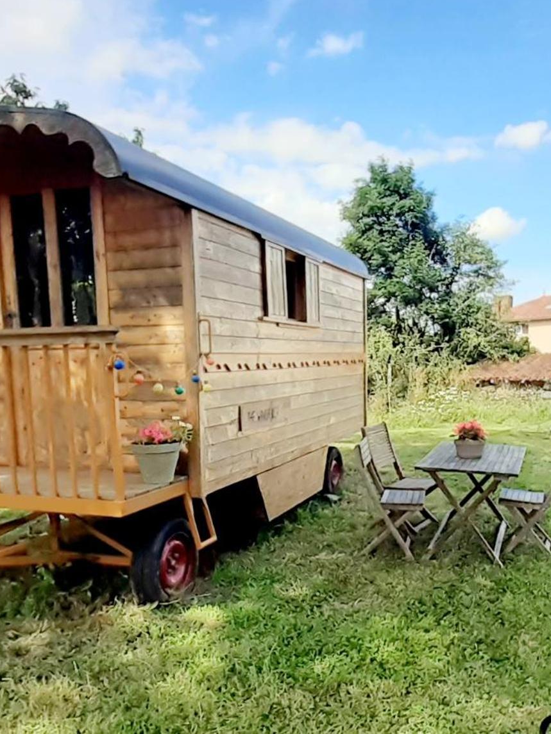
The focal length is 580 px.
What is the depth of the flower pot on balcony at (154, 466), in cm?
342.0
